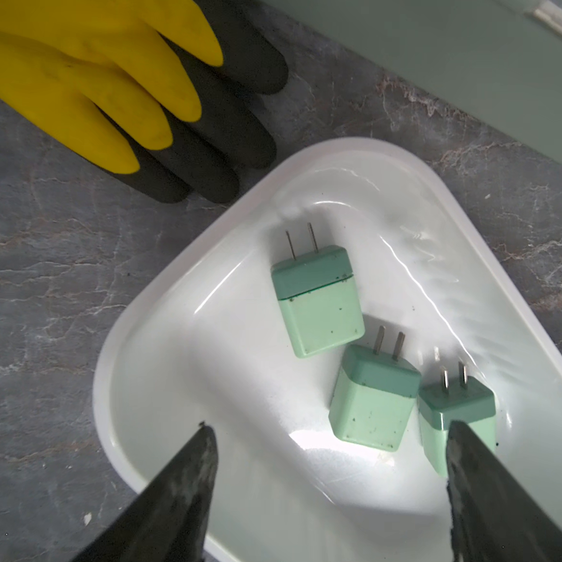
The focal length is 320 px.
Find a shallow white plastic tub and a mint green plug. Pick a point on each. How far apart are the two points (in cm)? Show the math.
Shallow white plastic tub: pixel (318, 501), depth ≈ 19.8 cm
Mint green plug: pixel (378, 381), depth ≈ 17.6 cm
Offset across the image ≈ 8.3 cm
Depth offset = 19.8 − 17.6 = 2.2 cm
Straight-line distance = √(offset across the image² + depth offset²) = √(8.3² + 2.2²) = 8.6 cm
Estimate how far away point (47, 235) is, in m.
0.163
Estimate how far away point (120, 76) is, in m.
0.142
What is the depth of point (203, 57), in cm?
14.5
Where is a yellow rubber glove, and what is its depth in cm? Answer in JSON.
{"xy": [64, 52], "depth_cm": 14.1}
